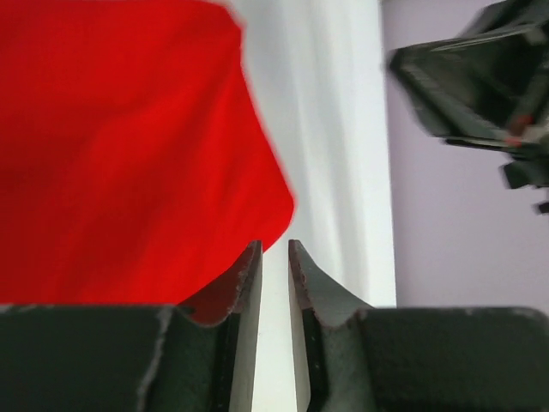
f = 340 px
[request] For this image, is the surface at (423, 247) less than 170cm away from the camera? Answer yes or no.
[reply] Yes.
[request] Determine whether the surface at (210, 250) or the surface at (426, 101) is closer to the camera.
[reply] surface at (426, 101)
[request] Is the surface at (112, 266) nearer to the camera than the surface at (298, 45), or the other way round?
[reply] surface at (112, 266)
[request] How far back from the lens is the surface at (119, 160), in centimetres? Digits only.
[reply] 19.3
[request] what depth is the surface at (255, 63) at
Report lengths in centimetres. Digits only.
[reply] 31.3
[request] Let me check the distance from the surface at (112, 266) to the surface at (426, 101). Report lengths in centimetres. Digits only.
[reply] 21.5
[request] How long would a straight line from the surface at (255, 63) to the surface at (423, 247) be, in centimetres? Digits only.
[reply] 59.4
